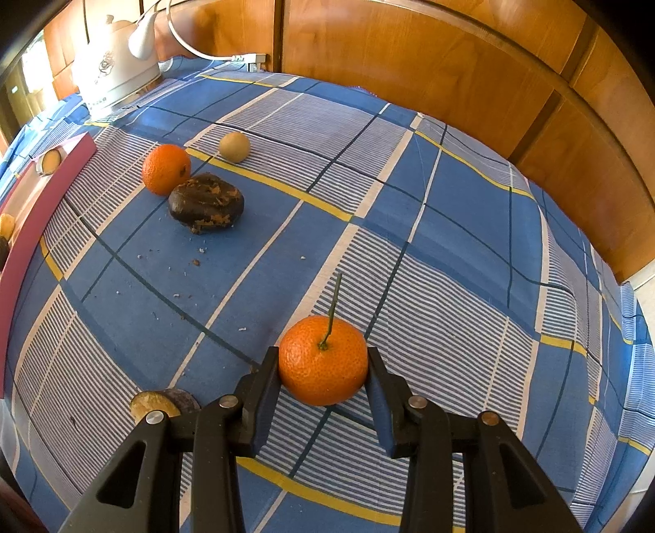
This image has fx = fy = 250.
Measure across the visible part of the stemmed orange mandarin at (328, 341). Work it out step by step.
Actual size ≈ 3.6 cm
Edge pixels: (278, 359), (359, 330)
Size in pixels = sqrt((359 - 278)^2 + (359 - 330)^2) = 86 px
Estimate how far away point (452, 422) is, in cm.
6.9
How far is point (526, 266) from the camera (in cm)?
16.8
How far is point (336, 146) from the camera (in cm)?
19.6
